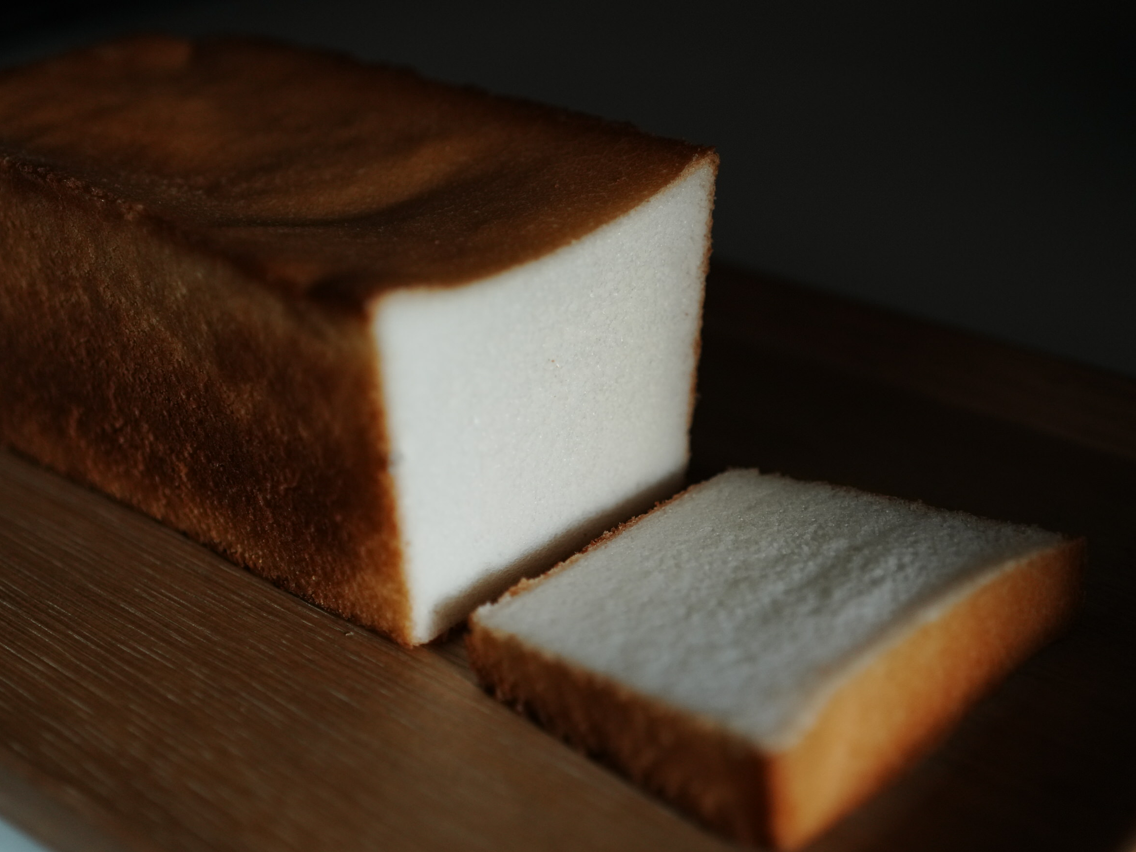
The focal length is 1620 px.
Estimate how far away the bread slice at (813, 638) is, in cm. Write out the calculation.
Edges: (468, 619), (1062, 619)
Actual size: about 12.8 cm
Size in the image = 1062 - 468 = 594 px
Depth = focal length * actual size / size in the image = 1620 * 12.8 / 594 = 34.9 cm
